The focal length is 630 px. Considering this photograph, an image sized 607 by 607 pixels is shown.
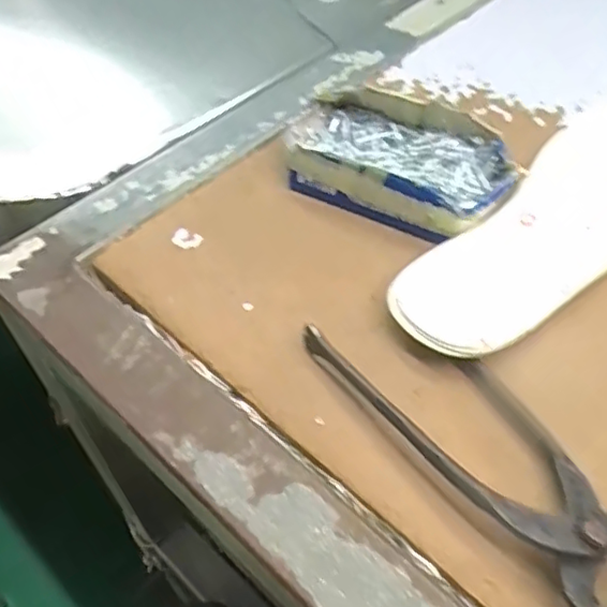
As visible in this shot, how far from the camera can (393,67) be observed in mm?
450

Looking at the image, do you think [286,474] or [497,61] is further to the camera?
[497,61]

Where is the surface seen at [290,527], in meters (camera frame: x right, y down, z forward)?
(-0.005, 0.089, 0.249)

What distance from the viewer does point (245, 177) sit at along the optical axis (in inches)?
15.20

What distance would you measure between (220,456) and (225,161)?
0.653 ft

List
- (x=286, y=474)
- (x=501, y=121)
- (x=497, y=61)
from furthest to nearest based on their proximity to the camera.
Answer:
1. (x=497, y=61)
2. (x=501, y=121)
3. (x=286, y=474)

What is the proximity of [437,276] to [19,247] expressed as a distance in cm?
22.7

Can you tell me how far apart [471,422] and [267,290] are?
12.0 centimetres

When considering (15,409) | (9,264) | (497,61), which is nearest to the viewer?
(9,264)

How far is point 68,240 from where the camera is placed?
1.159 feet

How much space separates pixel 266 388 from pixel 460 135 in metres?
0.20

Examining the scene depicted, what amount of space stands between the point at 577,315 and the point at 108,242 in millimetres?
251

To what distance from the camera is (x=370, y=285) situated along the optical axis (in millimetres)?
329

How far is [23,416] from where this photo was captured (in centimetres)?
147.5

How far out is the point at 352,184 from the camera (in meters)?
0.35

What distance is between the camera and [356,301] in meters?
0.32

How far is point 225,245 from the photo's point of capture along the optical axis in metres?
0.35

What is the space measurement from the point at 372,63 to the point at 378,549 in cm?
34.3

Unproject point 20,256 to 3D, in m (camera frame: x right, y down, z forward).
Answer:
(-0.155, -0.026, 0.345)

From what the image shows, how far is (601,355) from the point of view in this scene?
0.30 meters

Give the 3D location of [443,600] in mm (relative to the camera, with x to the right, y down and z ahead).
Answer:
(51, 109, 231)

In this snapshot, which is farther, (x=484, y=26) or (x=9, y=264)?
(x=484, y=26)

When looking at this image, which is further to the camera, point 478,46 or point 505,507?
point 478,46
